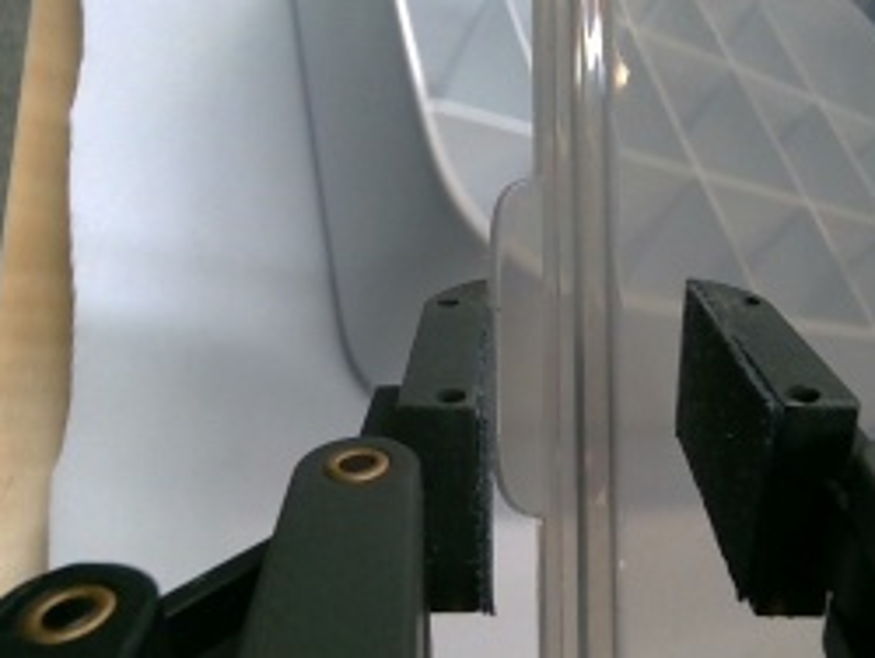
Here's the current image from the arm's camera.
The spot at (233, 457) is 0.0cm above the work surface.
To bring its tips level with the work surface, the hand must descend 10.4cm.
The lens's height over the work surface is 18.3cm.
